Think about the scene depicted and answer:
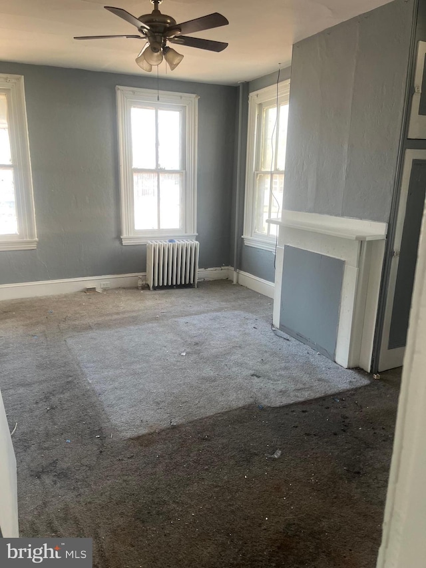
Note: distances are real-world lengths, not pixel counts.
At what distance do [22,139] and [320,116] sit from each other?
3252 mm

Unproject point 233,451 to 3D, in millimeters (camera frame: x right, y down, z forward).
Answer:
(111, 915, 2268)

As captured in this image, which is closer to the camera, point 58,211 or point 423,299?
point 423,299

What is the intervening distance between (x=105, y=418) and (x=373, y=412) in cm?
169

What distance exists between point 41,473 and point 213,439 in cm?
91

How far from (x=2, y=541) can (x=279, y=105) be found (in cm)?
464

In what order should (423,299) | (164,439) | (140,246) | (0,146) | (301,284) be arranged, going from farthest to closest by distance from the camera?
(140,246)
(0,146)
(301,284)
(164,439)
(423,299)

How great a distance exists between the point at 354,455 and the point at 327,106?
260 centimetres

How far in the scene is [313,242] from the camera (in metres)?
3.52

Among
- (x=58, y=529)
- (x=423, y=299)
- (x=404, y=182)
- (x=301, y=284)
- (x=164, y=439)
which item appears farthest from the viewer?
(x=301, y=284)

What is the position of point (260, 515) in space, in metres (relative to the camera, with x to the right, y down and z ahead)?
(0.21, 1.03, 1.85)

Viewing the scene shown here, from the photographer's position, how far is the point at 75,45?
385 cm

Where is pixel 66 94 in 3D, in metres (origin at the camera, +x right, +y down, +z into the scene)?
(-1.67, -2.15, 4.72)

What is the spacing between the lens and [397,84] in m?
2.75

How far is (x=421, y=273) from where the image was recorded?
0.43m

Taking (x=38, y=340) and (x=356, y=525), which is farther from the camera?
(x=38, y=340)

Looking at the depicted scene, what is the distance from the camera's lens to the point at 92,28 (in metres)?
3.40

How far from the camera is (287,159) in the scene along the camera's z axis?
3.83m

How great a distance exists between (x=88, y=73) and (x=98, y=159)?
94 centimetres

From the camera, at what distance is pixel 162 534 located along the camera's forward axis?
175cm

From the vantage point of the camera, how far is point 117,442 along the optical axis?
2328 mm

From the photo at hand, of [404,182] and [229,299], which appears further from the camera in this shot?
[229,299]

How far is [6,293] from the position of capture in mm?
4898
